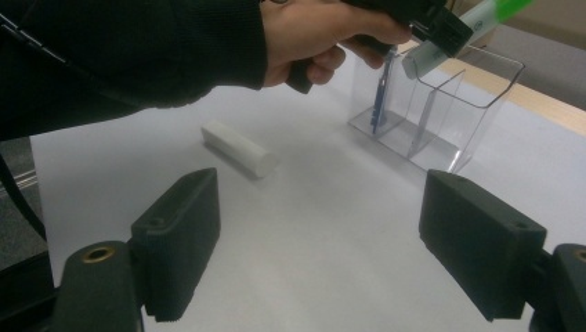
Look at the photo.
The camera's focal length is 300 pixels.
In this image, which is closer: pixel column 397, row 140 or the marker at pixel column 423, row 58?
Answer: the marker at pixel column 423, row 58
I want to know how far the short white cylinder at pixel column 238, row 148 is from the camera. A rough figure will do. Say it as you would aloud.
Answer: two hundred ninety-two millimetres
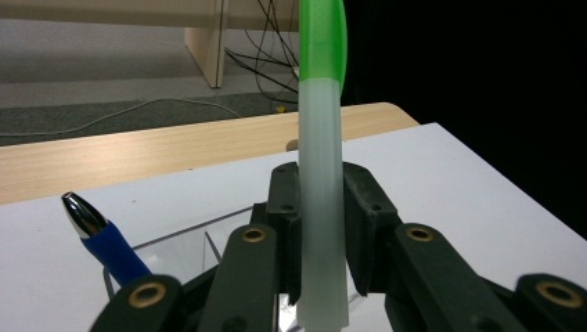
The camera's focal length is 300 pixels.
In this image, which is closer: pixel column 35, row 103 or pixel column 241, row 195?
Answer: pixel column 241, row 195
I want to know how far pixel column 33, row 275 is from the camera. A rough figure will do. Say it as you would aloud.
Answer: two hundred millimetres
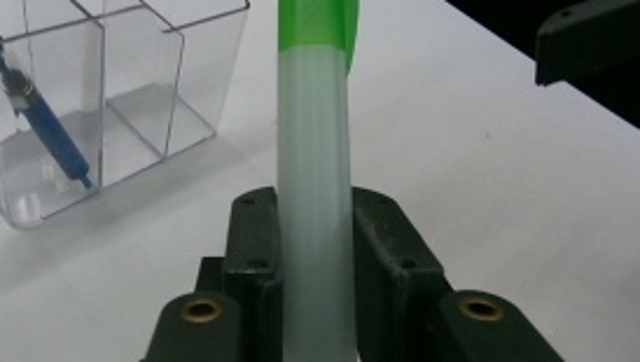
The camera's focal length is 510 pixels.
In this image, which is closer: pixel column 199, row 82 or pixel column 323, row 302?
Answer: pixel column 323, row 302
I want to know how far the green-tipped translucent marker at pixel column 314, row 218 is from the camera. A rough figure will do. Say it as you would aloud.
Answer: ninety millimetres
